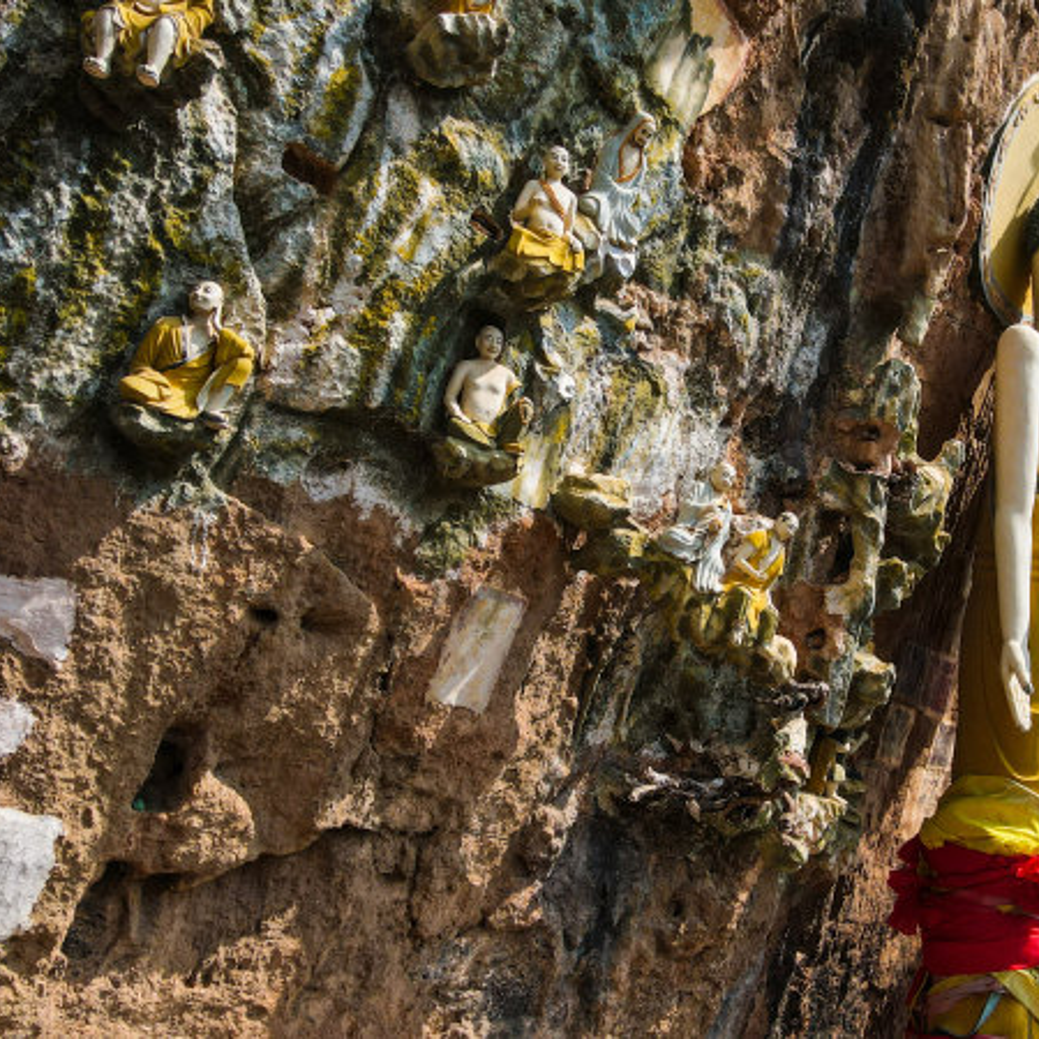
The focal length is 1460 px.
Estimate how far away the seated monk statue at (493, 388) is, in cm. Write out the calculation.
Edges: (487, 324), (487, 449)
Physical span: about 33.9 cm
Span in the image = 449 - 324 = 125 px
Depth = focal length * physical span / span in the image = 1460 * 33.9 / 125 = 396.0 cm
